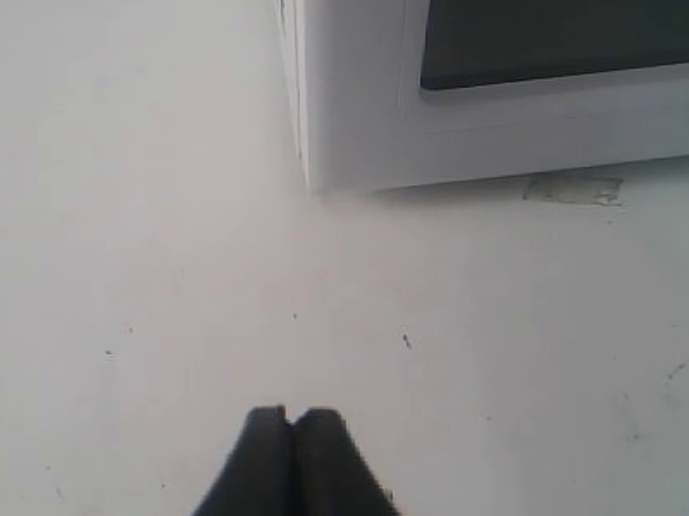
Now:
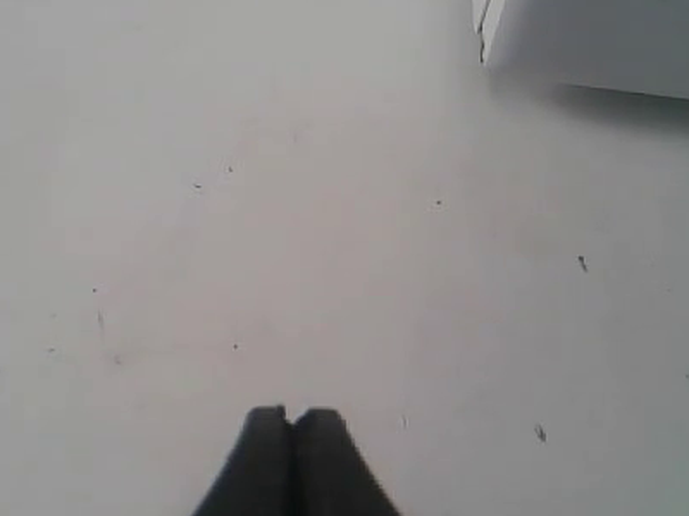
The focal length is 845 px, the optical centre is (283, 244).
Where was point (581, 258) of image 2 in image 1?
[405, 337]
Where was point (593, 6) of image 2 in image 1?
[373, 142]
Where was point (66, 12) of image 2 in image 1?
out of view
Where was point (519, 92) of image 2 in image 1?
[344, 192]
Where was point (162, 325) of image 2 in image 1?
[104, 483]
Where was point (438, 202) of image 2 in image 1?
[293, 315]
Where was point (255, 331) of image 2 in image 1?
[174, 468]
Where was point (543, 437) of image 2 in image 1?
[391, 498]
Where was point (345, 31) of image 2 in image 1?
[198, 169]
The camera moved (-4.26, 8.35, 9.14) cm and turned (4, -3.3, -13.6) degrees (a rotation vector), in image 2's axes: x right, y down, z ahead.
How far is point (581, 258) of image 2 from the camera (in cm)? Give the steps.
Same point in image 1: (405, 337)
Lens distortion: small
Without the rotation = (405, 337) rotated by (-4, 3.3, 13.6) degrees = (423, 430)
Disparity in y = 430 - 258 = 172 px
Pixels from centre = 430 - 244 = 186 px
Depth = (focal length × move down - pixels from centre × move ahead) / disparity = (845 × 8.35 - 186 × 9.14) / 172 = (7055.75 - 1700.04) / 172 = 5355.71 / 172 = 31.1 cm
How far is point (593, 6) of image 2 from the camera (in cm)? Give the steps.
Same point in image 1: (373, 142)
Lens distortion: small
Without the rotation = (373, 142) rotated by (-4, 3.3, 13.6) degrees = (436, 230)
Disparity in y = 230 - 6 = 224 px
Pixels from centre = 230 - 244 = -14 px
Depth = (focal length × move down - pixels from centre × move ahead) / disparity = (845 × 8.35 - (-14) × 9.14) / 224 = (7055.75 - (-127.96)) / 224 = 7183.71 / 224 = 32.1 cm
